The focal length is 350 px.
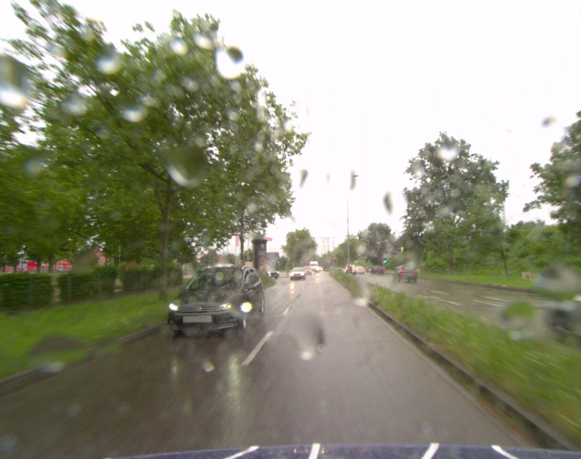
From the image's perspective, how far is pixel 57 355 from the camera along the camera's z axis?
6.33 metres

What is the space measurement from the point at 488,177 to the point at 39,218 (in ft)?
167

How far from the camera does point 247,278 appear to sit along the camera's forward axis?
1023 centimetres

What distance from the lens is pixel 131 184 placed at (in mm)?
12034

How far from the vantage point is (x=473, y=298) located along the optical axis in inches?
658

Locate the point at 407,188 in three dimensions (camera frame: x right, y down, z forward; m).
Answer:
(18.01, -6.03, 53.17)

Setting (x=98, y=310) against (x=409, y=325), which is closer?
(x=409, y=325)

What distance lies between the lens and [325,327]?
30.8 ft

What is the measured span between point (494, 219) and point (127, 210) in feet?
98.0

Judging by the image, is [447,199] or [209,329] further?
[447,199]

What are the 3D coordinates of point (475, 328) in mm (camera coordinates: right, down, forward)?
(3850, 2042, 6807)

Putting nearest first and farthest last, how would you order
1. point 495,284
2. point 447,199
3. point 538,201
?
point 495,284 < point 538,201 < point 447,199

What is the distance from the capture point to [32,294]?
17.2m

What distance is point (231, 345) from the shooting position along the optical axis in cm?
762

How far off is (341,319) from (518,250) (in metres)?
39.7

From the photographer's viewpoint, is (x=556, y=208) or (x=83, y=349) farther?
(x=556, y=208)

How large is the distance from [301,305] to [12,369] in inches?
418

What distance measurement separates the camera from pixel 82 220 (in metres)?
24.3

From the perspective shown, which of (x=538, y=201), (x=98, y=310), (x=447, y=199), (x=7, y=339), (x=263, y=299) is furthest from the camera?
(x=447, y=199)

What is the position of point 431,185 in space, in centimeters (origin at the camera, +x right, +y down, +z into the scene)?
(2048, -615, 5013)

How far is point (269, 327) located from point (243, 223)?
1994 centimetres

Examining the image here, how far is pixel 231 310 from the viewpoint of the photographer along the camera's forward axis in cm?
826

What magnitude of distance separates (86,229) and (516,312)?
27.5 metres
